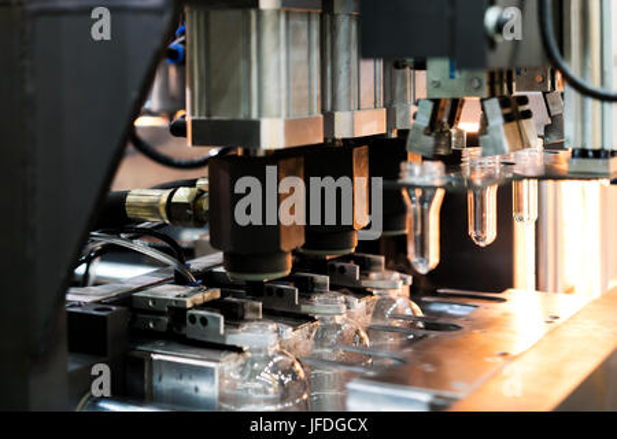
The distance from the camera to the clear plastic bottle located at (333, 353) is 49.6 in.
Between the brass fitting located at (169, 206) and the clear plastic bottle located at (333, 353), the distance is 7.1 in.
A string stretched from the point at (331, 342) to the point at (285, 18) would measure 11.2 in.
The brass fitting located at (169, 206) appears at a camera distance of 50.0 in.
Taking depth into account, the point at (450, 15) and the point at (472, 55) are 1.3 in apart.
Relative to the camera, the point at (472, 55) sits at a depth of 41.5 in.
